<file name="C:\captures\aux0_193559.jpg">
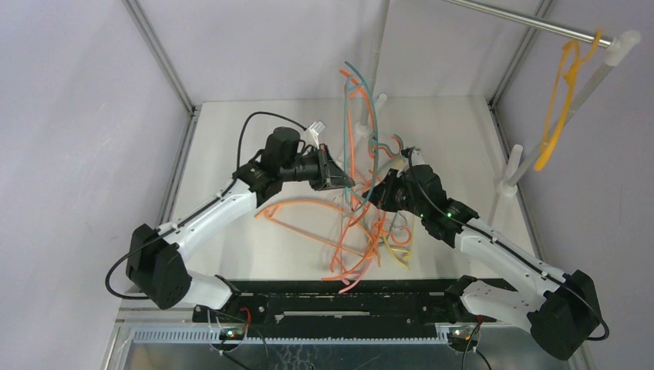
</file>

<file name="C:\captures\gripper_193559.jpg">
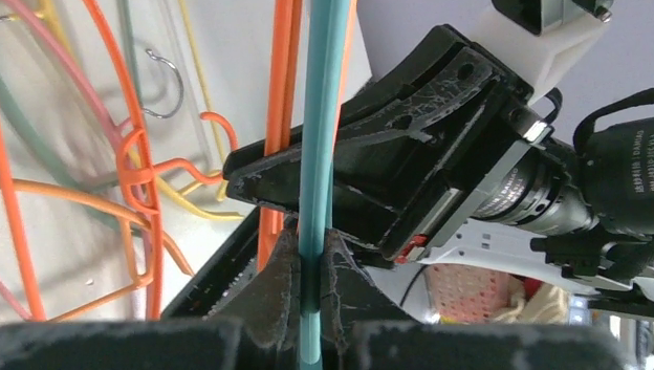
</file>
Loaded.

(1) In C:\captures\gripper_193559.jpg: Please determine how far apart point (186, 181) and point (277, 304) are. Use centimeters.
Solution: 34.4
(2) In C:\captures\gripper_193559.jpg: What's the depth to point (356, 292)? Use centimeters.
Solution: 9.0
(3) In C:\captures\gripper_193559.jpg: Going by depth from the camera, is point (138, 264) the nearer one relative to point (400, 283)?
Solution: Yep.
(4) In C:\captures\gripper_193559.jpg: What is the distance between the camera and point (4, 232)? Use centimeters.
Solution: 28.1
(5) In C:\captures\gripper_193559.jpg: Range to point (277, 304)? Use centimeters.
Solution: 8.4
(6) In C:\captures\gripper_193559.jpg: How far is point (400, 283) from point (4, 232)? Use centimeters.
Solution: 68.5
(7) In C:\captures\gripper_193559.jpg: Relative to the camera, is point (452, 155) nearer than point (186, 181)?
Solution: Yep.
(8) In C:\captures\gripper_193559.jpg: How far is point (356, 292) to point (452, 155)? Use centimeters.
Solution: 12.3
